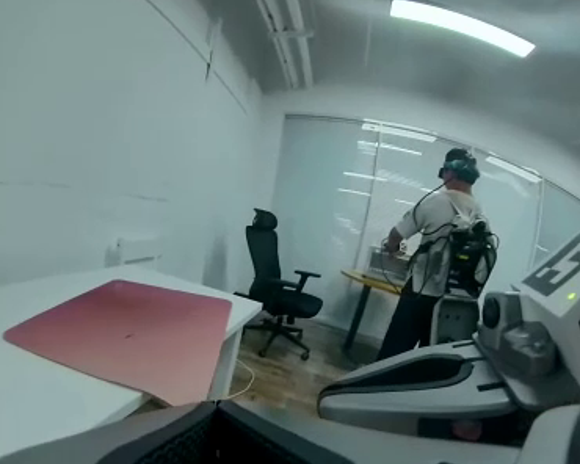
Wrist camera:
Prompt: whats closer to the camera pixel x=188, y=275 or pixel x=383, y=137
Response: pixel x=188, y=275

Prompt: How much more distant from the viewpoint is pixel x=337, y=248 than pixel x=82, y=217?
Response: 2.15 meters

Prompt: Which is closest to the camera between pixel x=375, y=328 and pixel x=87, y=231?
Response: pixel x=87, y=231

